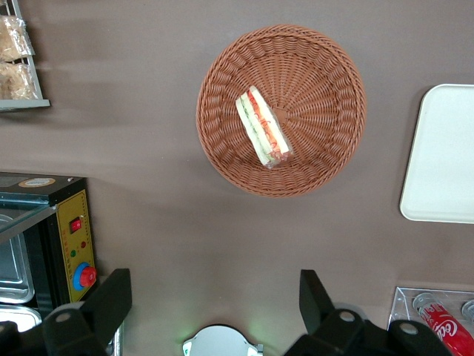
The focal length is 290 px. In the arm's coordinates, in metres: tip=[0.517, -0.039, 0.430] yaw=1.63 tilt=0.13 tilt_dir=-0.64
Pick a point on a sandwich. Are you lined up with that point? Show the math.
Sandwich: at (262, 127)
Spot straight below the gripper: (248, 152)
Offset right in the image ≈ 0.026 m
Offset up in the image ≈ 0.055 m
Image right, in the arm's axes = (cos(yaw), sin(yaw)) = (cos(1.63), sin(1.63)) = (-0.059, 0.998)
Image up, in the arm's axes = (-sin(yaw), cos(yaw)) = (-0.998, -0.059)
Move = offset right × image right + offset up × image up = 0.026 × (-0.059, 0.998) + 0.055 × (-0.998, -0.059) = (-0.056, 0.023) m
Goal = tip + move = (0.517, -0.039) + (-0.056, 0.023) = (0.461, -0.016) m
Length of the move = √((-0.056)² + 0.023²) = 0.061 m
Lined up (within 0.02 m)? 0.061 ≥ 0.02, so no
